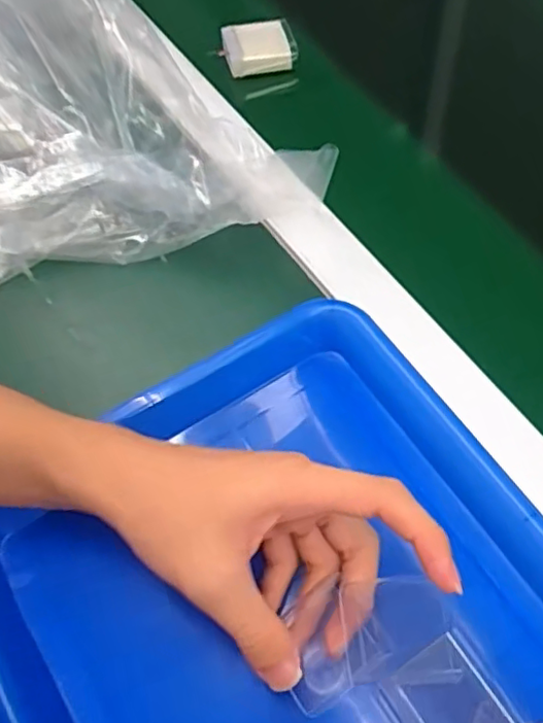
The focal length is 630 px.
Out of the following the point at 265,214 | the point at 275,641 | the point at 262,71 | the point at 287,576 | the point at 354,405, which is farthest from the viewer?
the point at 262,71

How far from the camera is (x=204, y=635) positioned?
1.010ft

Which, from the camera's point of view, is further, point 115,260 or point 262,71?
point 262,71

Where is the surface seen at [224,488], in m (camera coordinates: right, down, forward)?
(-0.018, 0.053, 0.258)

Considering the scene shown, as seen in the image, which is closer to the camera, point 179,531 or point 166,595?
point 179,531

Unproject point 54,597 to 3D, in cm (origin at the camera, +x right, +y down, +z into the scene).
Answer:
(-10.7, 11.9, 31.8)

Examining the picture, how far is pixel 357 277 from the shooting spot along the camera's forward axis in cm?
40.7

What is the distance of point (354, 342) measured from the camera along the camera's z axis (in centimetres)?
35.0

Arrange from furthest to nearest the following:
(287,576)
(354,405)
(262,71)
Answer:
(262,71) > (354,405) > (287,576)

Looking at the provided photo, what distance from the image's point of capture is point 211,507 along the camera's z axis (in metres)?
0.253

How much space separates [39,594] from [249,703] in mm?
118

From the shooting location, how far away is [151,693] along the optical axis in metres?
0.291

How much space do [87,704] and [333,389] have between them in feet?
0.669

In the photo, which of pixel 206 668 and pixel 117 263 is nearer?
pixel 206 668

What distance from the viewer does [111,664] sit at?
0.298 metres

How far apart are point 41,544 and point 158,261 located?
0.618 ft

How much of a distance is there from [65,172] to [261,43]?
0.198 m

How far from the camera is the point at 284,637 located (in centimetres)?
24.7

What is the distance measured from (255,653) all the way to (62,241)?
11.31 inches

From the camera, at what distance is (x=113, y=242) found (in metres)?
0.425

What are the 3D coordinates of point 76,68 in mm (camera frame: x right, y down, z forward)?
(-134, -203, 493)

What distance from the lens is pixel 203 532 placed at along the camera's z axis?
0.816 feet

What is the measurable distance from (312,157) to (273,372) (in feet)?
0.425
